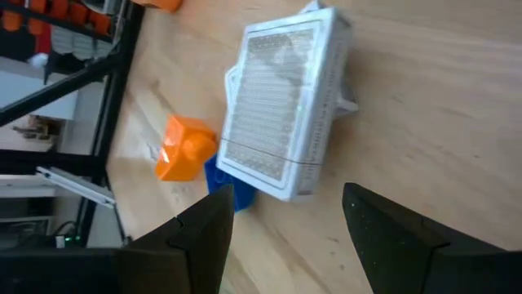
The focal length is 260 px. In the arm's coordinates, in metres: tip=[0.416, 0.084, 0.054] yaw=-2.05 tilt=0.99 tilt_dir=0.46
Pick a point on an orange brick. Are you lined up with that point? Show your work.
Orange brick: pixel (186, 147)
Going straight down, the gripper lands at: (353, 193)
Gap right in the picture ≈ -0.133 m
Gap up in the picture ≈ 0.037 m
Picture right, in the arm's axes = (cos(yaw), sin(yaw)) = (cos(-2.05), sin(-2.05)) = (-0.461, -0.887)
Picture up, in the arm's axes = (-sin(yaw), cos(yaw)) = (0.887, -0.461)
Move = gap right × picture right + gap up × picture up = -0.133 × (-0.461, -0.887) + 0.037 × (0.887, -0.461) = (0.094, 0.101) m
New position = tip + move = (0.416, 0.084) + (0.094, 0.101) = (0.510, 0.185) m
Distance to move = √(0.094² + 0.101²) = 0.138 m
Lined up (within 0.02 m)? 0.138 ≥ 0.02, so no
